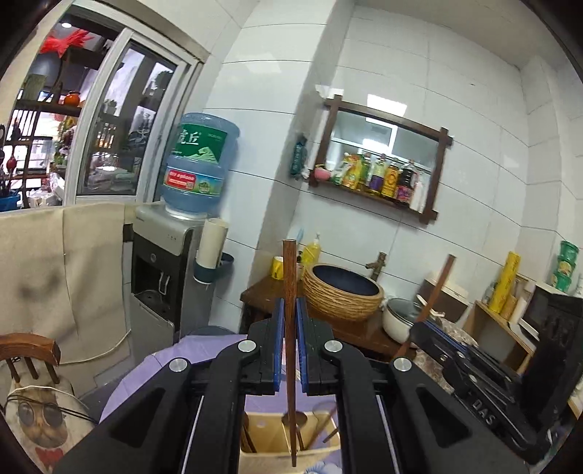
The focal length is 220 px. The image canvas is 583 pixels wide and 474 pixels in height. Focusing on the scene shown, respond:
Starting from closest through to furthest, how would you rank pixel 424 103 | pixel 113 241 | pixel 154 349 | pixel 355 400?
pixel 355 400
pixel 113 241
pixel 154 349
pixel 424 103

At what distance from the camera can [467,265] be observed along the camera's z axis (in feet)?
3.39

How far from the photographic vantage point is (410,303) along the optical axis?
922 mm

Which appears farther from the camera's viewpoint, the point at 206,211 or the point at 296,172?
the point at 296,172

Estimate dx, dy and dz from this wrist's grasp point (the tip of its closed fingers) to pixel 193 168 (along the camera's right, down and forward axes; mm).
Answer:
(-353, -311, 587)

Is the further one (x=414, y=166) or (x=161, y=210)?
(x=414, y=166)

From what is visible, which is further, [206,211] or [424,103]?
[424,103]

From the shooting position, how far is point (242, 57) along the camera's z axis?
0.83 meters

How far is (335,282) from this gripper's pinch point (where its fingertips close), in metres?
1.04

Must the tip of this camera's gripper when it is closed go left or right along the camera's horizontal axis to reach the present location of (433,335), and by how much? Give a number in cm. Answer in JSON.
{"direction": "right", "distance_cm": 10.6}

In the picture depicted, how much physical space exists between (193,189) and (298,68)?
706 mm

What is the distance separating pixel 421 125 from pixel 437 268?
823 millimetres

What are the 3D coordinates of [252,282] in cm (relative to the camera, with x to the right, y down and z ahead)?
(-18.0, 17.1, 101.6)

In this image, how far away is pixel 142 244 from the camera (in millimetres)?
762

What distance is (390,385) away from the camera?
0.06 metres

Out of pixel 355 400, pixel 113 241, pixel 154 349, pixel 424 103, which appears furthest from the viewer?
pixel 424 103

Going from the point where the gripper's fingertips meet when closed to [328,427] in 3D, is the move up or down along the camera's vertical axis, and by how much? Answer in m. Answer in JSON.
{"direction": "down", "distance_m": 0.235}

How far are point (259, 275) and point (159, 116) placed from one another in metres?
0.89

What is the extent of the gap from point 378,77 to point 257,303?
57.24 inches

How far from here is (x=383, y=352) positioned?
77.3 cm

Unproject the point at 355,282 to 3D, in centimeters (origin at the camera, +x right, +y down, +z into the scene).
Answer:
(33.7, 19.1, 112.7)

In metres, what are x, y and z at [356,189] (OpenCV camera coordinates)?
(0.335, -0.285, 1.086)

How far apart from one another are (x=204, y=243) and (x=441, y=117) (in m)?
1.45

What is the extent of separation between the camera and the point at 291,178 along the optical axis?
3.433ft

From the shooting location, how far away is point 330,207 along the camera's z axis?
4.021 ft

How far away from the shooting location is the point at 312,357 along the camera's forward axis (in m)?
0.08

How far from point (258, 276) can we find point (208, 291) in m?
0.25
